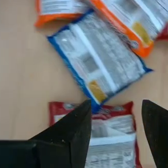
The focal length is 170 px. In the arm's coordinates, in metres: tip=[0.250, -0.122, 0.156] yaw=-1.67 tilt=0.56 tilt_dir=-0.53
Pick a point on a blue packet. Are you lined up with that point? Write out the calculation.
Blue packet: pixel (99, 64)
Spot straight below the gripper: (81, 104)
Offset right in the image ≈ 0.019 m
Offset up in the image ≈ 0.058 m
Image right, in the arm's axes = (cos(yaw), sin(yaw)) = (cos(-1.67), sin(-1.67)) = (-0.099, -0.995)
Image up, in the arm's axes = (-sin(yaw), cos(yaw)) = (0.995, -0.099)
Move = offset right × image right + offset up × image up = 0.019 × (-0.099, -0.995) + 0.058 × (0.995, -0.099) = (0.056, -0.025) m
Target = tip + move = (0.250, -0.122) + (0.056, -0.025) = (0.306, -0.147) m
Length of the move = √(0.056² + (-0.025)²) = 0.061 m
Lined up (within 0.02 m)? 0.061 ≥ 0.02, so no
